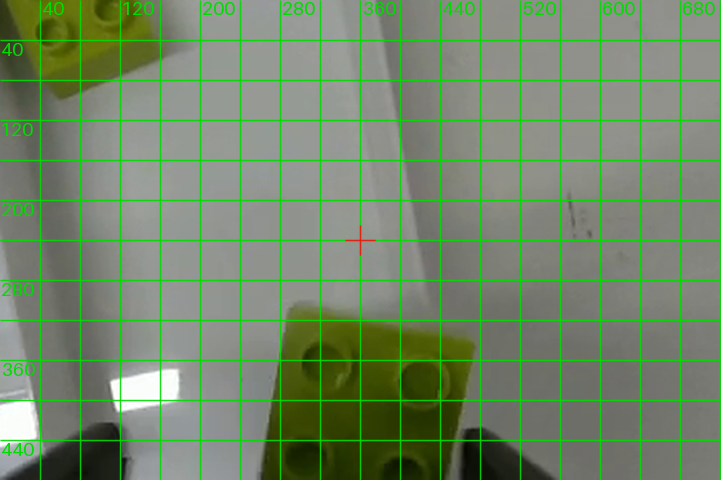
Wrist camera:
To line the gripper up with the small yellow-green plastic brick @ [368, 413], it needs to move 1.4 centimetres right.
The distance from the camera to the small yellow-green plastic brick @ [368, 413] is 13.2 centimetres.
